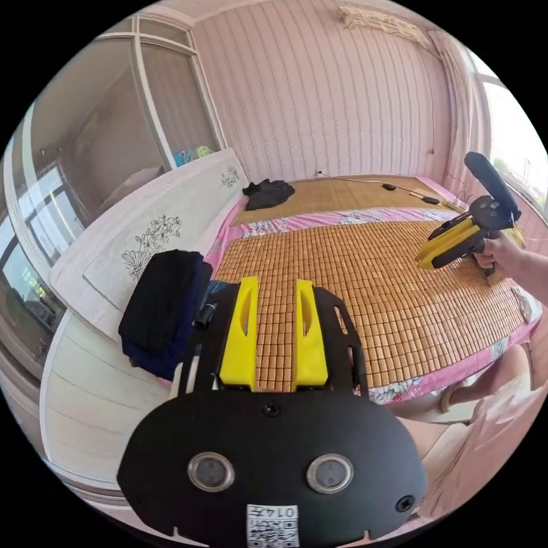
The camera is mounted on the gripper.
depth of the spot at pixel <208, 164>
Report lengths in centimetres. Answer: 119.0 centimetres
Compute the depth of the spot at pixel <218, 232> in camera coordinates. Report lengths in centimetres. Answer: 128.6 centimetres
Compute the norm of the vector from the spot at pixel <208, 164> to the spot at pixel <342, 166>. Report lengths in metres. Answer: 1.485 metres
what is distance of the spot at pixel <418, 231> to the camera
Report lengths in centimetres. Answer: 80.7 centimetres
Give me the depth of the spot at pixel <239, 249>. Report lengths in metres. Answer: 1.058 metres
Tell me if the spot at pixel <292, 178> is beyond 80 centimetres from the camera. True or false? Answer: true
